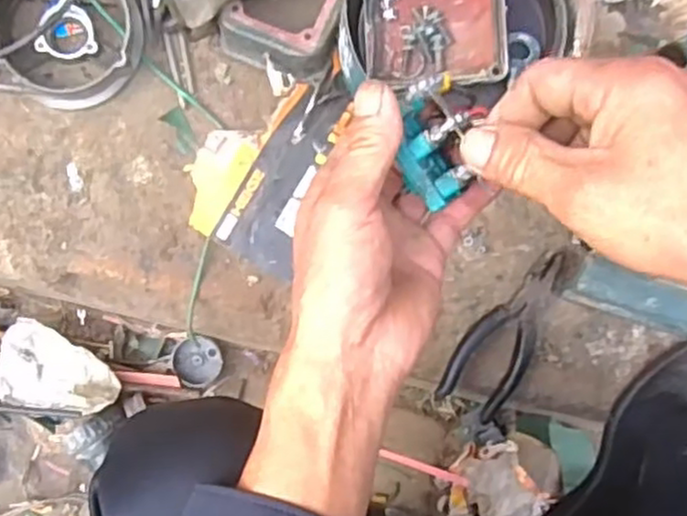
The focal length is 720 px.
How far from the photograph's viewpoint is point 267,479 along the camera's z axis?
315 millimetres

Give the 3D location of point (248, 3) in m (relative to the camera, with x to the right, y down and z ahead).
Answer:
(-0.092, -0.232, 0.676)

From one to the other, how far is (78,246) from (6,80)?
16.1 centimetres

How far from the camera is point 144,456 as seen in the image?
36.0 centimetres

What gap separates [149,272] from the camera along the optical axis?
0.664 meters

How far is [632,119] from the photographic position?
0.939 ft

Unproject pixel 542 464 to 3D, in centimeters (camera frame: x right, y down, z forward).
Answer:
(21.3, 22.9, 80.5)

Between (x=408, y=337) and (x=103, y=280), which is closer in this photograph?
(x=408, y=337)

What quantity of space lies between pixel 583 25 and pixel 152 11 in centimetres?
37.3

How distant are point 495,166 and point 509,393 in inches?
14.81

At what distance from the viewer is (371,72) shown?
61.0 cm

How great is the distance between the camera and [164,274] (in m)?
0.666

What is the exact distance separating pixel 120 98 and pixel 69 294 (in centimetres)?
19.1

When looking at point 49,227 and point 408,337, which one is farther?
point 49,227

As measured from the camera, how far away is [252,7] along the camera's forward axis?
0.676 metres

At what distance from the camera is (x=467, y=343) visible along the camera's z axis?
0.653 meters

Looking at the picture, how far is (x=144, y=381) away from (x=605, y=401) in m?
0.462

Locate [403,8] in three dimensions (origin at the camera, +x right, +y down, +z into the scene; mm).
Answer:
(46, -204, 624)

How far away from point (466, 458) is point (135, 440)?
1.635ft

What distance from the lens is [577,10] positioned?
0.632 metres
